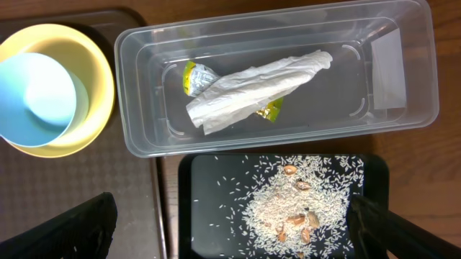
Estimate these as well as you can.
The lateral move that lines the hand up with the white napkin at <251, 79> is 2.8 centimeters to the right.
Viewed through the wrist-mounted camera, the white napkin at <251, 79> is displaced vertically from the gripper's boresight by 0.4 centimeters up.
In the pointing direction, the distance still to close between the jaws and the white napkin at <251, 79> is 22.7 centimeters.
